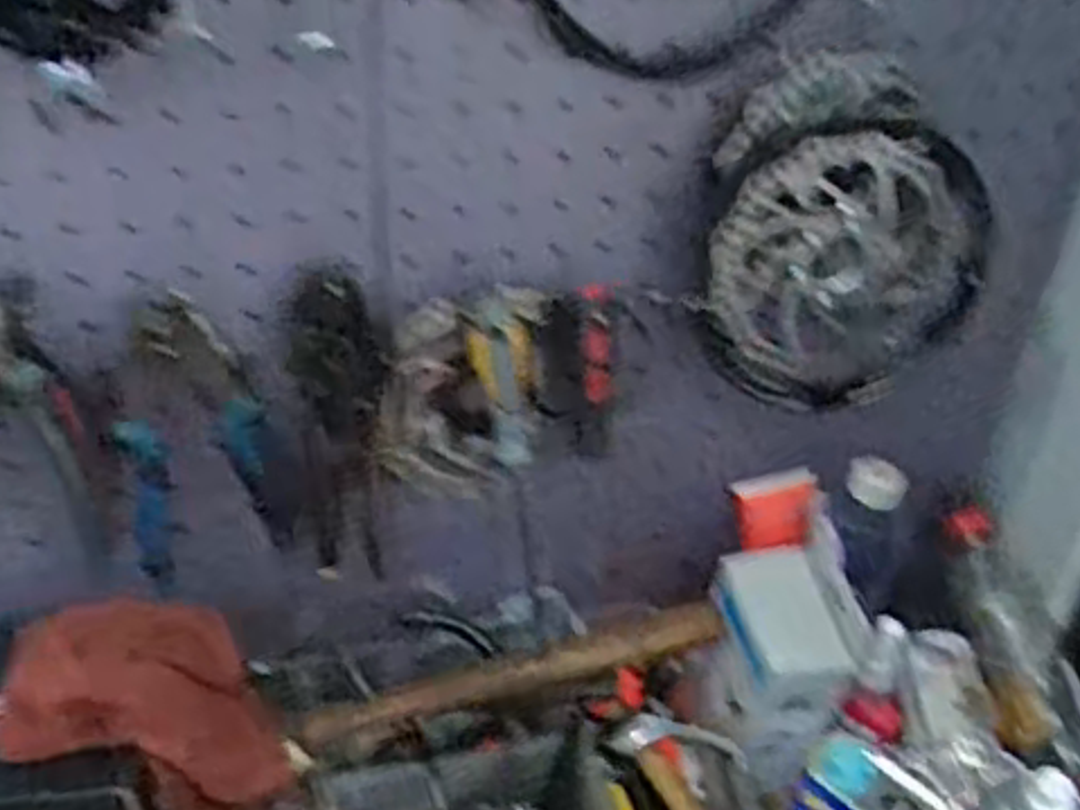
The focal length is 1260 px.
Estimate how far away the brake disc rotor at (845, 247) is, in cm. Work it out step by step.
Edge pixels: (704, 264), (986, 264)
True span ≈ 17.3 cm
Apparent span = 986 − 704 = 282 px
Distance = focal length × true span ÷ apparent span = 1260 × 17.3 ÷ 282 = 77.3 cm
